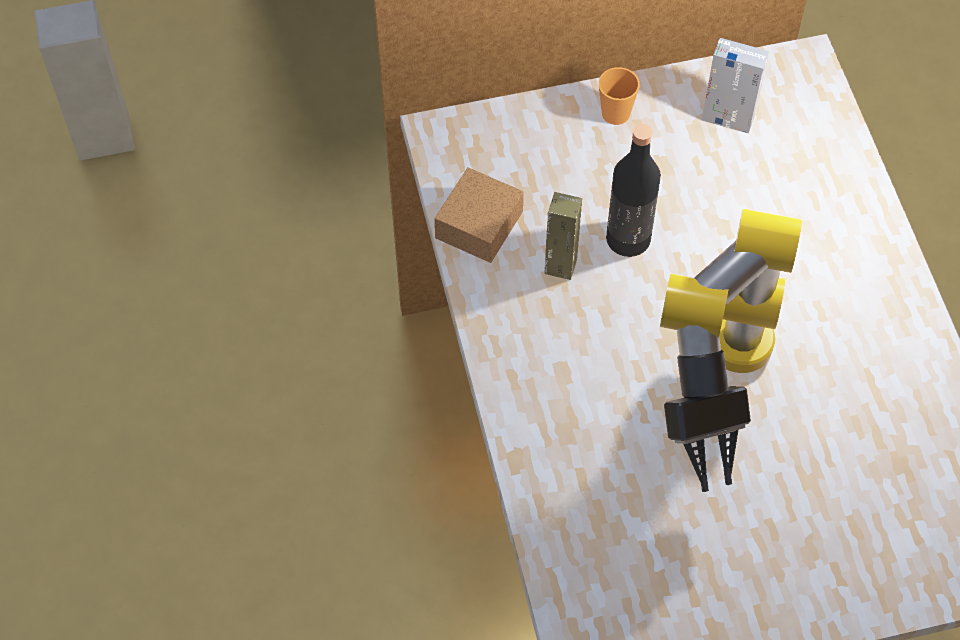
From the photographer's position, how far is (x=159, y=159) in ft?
13.306

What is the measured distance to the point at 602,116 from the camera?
2.994 meters

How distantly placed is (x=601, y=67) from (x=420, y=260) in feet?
2.178

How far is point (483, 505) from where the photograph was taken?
3602 millimetres

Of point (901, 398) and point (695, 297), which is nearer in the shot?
point (695, 297)

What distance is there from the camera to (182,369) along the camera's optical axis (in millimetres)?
3769

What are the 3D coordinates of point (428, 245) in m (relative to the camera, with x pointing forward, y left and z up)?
(3.611, 0.110, 0.158)

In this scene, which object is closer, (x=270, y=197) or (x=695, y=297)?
(x=695, y=297)

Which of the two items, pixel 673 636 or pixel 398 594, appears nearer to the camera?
pixel 673 636

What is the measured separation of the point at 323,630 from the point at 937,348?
1.404 metres

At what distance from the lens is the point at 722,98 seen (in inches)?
114.93

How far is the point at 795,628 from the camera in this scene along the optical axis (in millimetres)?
2522

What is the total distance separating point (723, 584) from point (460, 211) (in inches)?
29.57

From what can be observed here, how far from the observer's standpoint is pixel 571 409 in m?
2.706

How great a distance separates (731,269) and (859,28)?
1.976 metres

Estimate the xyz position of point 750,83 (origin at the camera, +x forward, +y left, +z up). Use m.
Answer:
(2.861, -0.456, 0.398)

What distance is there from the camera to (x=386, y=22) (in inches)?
116.69

